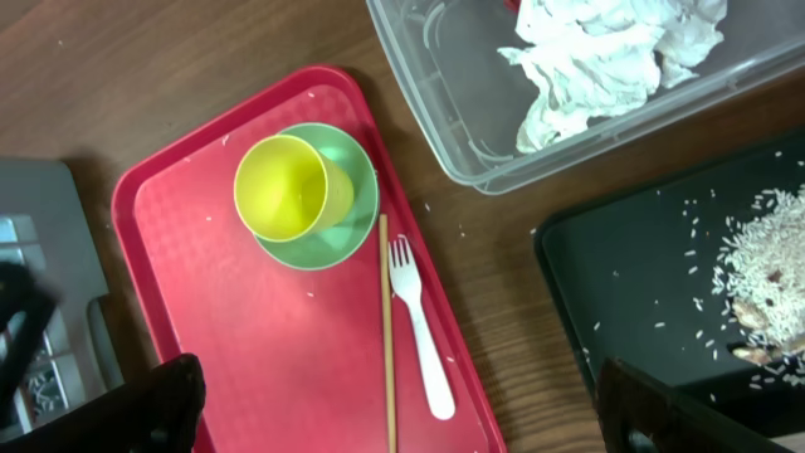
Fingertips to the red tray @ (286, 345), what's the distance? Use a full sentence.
From the fingertips, the distance to the red tray @ (286, 345) comes to 32.6 cm.

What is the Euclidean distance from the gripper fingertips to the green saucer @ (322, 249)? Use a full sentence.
The distance from the fingertips to the green saucer is 25.3 cm.

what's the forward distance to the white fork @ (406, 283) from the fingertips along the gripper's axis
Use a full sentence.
Moving straight along its axis, the tool tip reaches the level of the white fork after 22.8 cm.

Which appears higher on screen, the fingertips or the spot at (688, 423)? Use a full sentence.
In the image, the fingertips appear higher than the spot at (688, 423).

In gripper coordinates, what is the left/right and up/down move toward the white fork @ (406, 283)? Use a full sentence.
To line the gripper up with the white fork @ (406, 283) in its own frame, it should move 0.6 cm to the right and 12.1 cm down.

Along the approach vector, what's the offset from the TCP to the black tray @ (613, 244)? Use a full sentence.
For the fingertips to be even with the black tray @ (613, 244), the arm must advance 21.5 cm.

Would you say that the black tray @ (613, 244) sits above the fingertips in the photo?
Yes.

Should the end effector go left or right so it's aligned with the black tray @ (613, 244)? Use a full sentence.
Compared with the jaws, the black tray @ (613, 244) is off to the right.

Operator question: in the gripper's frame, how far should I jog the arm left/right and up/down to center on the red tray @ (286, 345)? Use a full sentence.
To center the red tray @ (286, 345) on the tool axis, the gripper moves 11.0 cm to the left and 19.6 cm down.

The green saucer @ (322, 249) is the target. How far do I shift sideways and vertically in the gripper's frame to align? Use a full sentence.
To line the gripper up with the green saucer @ (322, 249) in its own frame, it should move 6.5 cm to the left and 8.8 cm down.

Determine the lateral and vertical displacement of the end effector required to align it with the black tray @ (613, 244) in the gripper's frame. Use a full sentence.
The in-plane displacement from the gripper axis to the black tray @ (613, 244) amounts to 16.8 cm to the right and 7.6 cm down.

